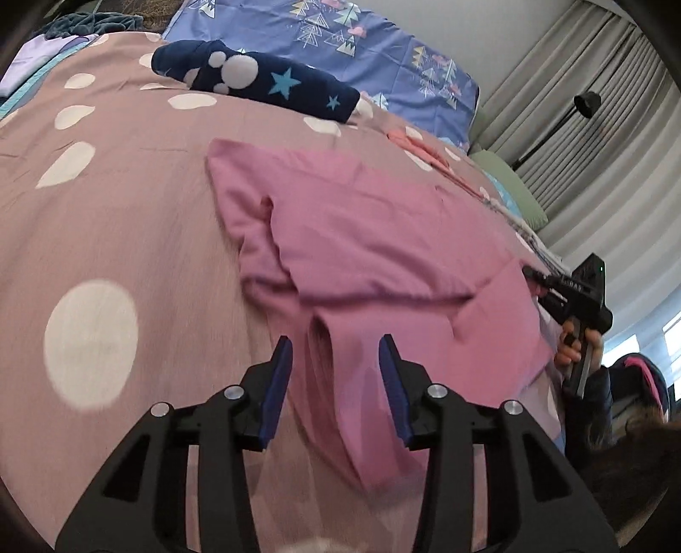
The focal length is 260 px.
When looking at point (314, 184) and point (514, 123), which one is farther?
point (514, 123)

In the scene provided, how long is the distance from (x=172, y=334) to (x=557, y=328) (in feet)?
1.906

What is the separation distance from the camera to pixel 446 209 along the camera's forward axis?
35.8 centimetres

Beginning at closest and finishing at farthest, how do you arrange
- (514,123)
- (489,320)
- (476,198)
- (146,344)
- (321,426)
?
(146,344) → (321,426) → (489,320) → (476,198) → (514,123)

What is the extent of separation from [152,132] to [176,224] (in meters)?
0.140

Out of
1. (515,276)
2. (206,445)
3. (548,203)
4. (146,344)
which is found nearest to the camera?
(206,445)

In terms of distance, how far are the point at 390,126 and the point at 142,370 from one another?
2.600 ft

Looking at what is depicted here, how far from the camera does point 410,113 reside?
966mm

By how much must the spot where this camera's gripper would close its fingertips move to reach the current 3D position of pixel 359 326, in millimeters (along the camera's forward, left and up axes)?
(24, -14, 4)

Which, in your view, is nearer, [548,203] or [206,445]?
[206,445]

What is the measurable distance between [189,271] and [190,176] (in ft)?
0.301

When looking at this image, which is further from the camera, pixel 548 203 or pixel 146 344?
pixel 548 203

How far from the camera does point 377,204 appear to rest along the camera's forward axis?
27.1cm

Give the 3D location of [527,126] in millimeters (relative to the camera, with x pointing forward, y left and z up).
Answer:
(1023, -1096, 861)

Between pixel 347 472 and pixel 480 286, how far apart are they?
236 millimetres

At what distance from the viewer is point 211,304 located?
134 mm

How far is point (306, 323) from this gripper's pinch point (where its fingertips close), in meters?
0.028

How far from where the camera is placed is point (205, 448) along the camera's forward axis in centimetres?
5.1

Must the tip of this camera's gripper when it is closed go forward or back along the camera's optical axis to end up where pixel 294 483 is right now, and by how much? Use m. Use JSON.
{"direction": "back", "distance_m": 0.030}

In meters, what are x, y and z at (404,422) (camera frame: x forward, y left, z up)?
(0.070, -0.021, -0.046)

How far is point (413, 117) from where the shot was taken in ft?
3.197

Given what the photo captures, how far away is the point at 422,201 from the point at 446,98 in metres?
1.093

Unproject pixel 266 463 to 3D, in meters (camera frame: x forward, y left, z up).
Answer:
(0.101, 0.035, -0.093)

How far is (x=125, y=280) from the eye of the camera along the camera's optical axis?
11.2 centimetres

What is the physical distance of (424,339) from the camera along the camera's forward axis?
18.0 centimetres

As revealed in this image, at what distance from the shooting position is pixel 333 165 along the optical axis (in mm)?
281

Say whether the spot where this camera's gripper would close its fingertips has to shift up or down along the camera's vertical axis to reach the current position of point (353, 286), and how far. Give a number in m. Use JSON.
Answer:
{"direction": "up", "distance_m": 0.028}
